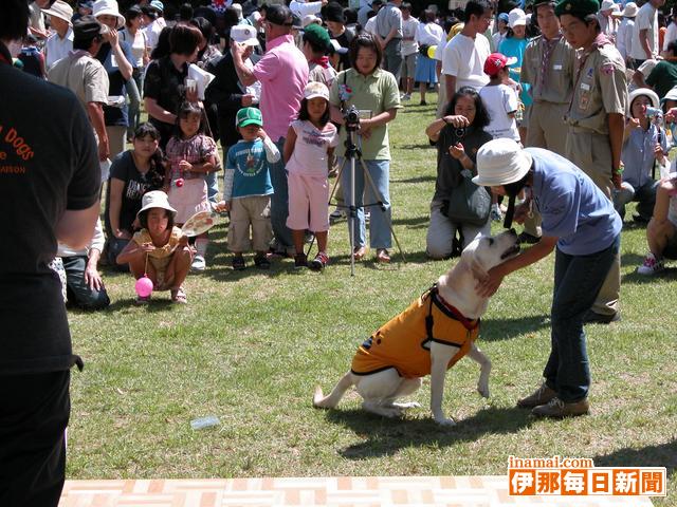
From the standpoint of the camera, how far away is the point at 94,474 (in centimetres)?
466

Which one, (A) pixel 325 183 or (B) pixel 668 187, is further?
(A) pixel 325 183

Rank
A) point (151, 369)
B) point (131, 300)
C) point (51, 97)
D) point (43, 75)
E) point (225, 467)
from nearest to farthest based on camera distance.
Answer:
point (51, 97) < point (225, 467) < point (151, 369) < point (131, 300) < point (43, 75)

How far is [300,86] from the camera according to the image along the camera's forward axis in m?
9.02

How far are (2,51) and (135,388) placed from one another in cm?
345

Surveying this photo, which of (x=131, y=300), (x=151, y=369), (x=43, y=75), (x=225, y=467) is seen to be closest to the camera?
(x=225, y=467)

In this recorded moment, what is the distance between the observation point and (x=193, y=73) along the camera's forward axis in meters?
9.24

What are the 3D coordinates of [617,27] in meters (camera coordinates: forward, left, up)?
(17.55, -5.14, 4.16)

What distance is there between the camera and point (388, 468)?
4691mm

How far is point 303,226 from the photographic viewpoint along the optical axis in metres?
8.67

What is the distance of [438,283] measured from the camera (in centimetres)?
512

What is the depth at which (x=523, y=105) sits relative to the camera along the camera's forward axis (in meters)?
11.3

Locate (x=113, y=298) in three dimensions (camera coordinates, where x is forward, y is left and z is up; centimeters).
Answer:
(789, 186, -37)

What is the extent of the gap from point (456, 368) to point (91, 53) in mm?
4821

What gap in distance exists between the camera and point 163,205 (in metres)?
7.66

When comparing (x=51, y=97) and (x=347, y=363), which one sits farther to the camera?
(x=347, y=363)

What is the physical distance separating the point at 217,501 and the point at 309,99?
15.8ft

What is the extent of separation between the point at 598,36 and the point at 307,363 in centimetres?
316

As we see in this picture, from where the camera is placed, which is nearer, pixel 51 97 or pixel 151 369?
pixel 51 97

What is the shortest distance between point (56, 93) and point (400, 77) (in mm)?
18296

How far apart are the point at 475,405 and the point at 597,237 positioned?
1215 millimetres

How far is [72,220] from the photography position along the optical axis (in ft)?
9.71

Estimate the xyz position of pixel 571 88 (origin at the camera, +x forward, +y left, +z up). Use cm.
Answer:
(839, -206, 146)
